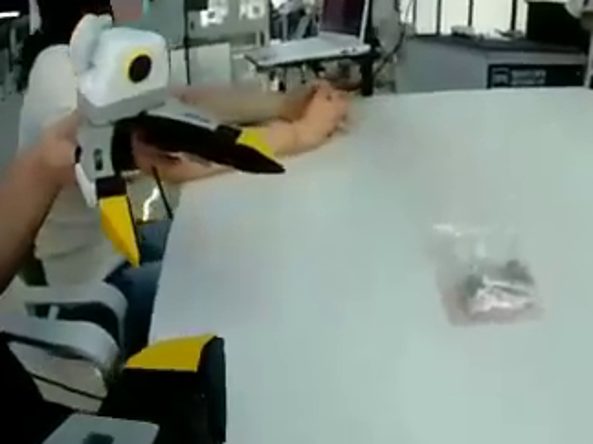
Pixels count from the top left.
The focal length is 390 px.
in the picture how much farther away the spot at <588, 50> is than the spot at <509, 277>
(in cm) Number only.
175.4
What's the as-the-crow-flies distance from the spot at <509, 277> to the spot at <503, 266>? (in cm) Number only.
1.8
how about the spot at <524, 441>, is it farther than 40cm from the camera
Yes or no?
no
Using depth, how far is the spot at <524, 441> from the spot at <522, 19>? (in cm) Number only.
445.2
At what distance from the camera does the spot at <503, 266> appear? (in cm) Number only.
30.9
